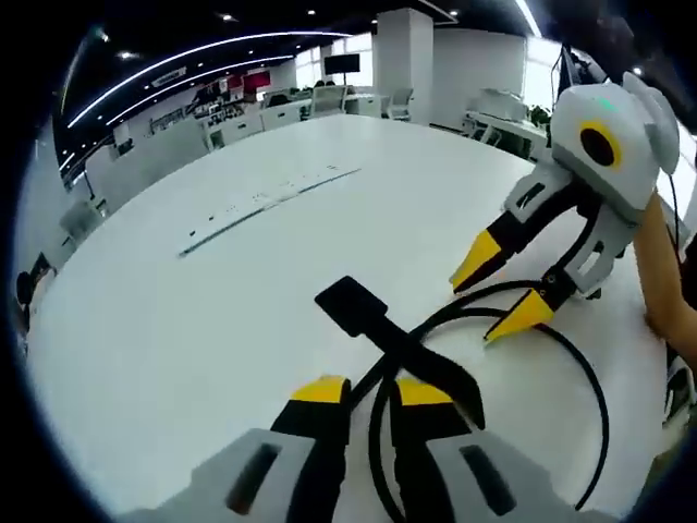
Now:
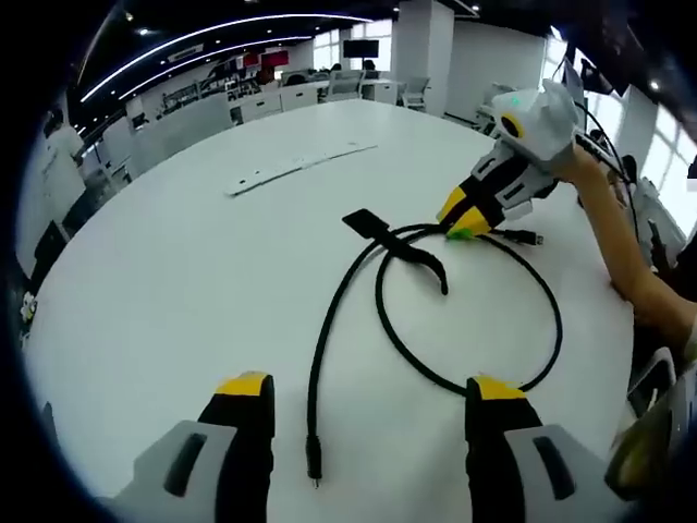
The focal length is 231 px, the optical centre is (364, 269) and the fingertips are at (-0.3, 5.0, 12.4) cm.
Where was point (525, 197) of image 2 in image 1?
[607, 265]
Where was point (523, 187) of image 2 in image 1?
[602, 249]
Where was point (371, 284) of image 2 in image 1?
[364, 427]
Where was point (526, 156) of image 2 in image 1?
[601, 192]
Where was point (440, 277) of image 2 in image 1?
[474, 405]
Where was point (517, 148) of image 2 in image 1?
[587, 178]
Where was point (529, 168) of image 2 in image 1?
[605, 213]
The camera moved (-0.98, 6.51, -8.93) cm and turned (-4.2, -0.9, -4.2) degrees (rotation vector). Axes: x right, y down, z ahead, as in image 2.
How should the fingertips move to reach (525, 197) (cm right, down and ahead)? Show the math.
In image 1: (607, 265)
Lens distortion: too large to triangulate
Estimated depth ≈ 17.3 cm
Right of the camera ≈ 15.3 cm
Down from the camera ≈ -6.8 cm
From the fingertips = (right, down, depth) − fingertips = (15.3, -6.8, 17.3) − (-0.3, 5.0, 12.4) = (15.6, -11.8, 4.9) cm
Between the fingers? no
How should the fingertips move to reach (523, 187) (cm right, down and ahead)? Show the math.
In image 1: (602, 249)
Lens distortion: too large to triangulate
Estimated depth ≈ 17.5 cm
Right of the camera ≈ 15.4 cm
Down from the camera ≈ -7.9 cm
From the fingertips = (right, down, depth) − fingertips = (15.4, -7.9, 17.5) − (-0.3, 5.0, 12.4) = (15.7, -12.9, 5.1) cm
Between the fingers? no
